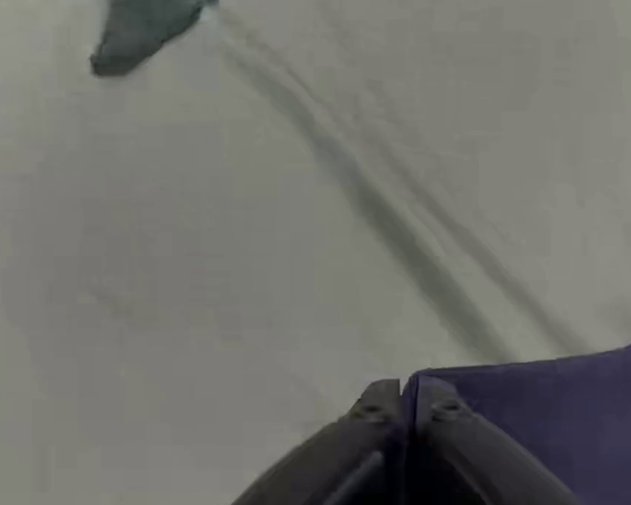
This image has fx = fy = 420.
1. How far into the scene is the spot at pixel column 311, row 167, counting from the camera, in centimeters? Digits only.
26.2
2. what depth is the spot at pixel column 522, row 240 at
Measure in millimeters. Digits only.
222
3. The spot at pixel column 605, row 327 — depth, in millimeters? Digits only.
192
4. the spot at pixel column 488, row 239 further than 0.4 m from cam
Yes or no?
No.
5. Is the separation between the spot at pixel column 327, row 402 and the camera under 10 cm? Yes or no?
No.
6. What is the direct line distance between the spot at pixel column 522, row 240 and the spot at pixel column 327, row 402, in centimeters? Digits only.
14.1
